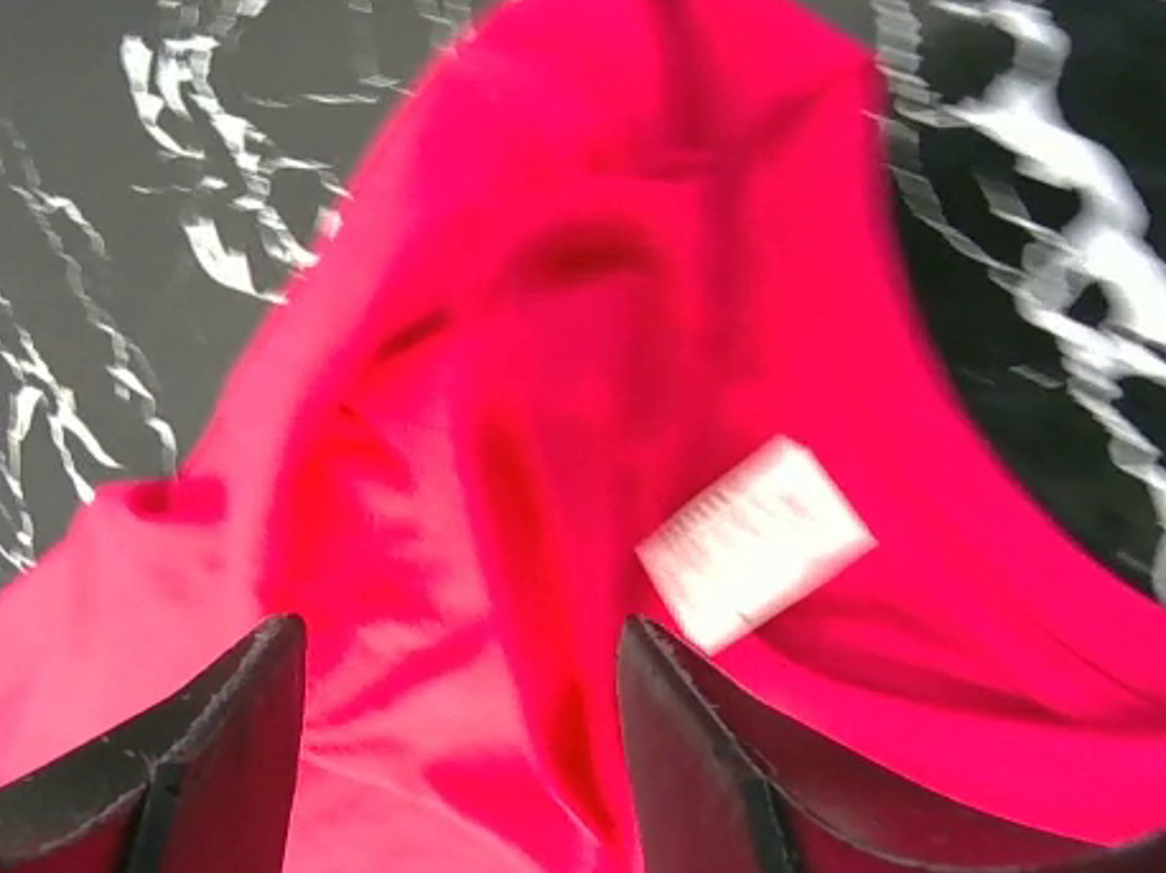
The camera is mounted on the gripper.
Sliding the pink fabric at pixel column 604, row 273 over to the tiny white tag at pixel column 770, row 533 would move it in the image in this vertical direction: down.
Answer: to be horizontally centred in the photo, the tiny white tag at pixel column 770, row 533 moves left.
